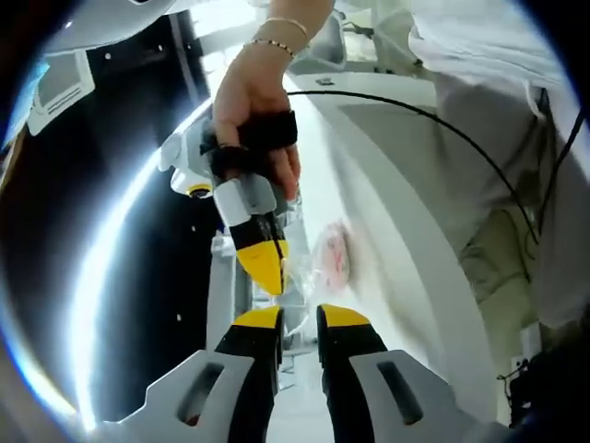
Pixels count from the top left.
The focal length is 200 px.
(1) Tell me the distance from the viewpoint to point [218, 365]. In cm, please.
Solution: 5.7 centimetres.
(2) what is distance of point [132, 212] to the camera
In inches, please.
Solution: 66.9 inches.
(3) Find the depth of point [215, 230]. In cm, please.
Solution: 383.8 centimetres.
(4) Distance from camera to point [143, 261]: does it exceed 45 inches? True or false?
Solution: True.
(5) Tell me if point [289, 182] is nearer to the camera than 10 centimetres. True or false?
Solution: False.
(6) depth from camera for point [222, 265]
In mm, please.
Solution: 3383 millimetres.
